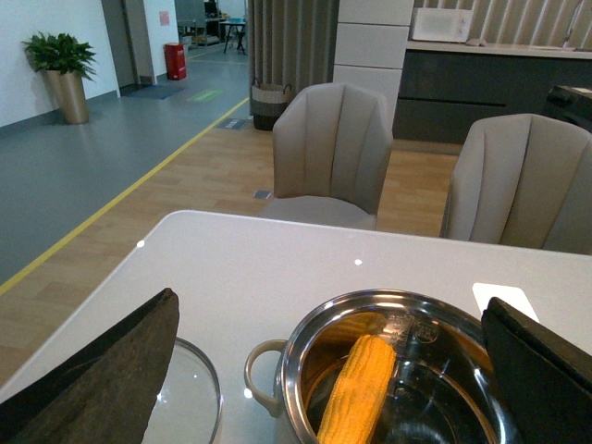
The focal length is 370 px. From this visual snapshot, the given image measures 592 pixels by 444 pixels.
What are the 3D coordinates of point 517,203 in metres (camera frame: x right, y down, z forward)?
(0.671, -0.070, 1.110)

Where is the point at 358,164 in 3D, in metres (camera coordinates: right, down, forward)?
(0.242, -0.244, 1.430)

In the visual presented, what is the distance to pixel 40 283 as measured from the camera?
68.21 inches

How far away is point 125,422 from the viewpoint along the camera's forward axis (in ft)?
0.248

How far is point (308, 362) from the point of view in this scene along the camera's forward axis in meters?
0.371

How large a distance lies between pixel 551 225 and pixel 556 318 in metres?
0.616

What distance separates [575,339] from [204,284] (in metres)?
0.604

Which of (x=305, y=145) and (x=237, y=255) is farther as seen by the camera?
(x=305, y=145)

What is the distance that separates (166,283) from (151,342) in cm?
60.6

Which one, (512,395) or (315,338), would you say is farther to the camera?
(315,338)

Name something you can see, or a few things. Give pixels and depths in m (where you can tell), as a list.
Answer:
- corn [359, 388]: 0.367 m
- pot [407, 314]: 0.416 m
- glass lid [190, 398]

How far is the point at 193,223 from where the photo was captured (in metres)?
0.824

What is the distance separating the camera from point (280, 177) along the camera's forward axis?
1.523m

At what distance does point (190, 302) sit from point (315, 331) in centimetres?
30.2

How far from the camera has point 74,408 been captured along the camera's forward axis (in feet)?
0.198

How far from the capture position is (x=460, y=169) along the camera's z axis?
3.439ft

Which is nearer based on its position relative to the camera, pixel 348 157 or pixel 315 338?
pixel 315 338

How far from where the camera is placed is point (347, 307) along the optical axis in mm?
407
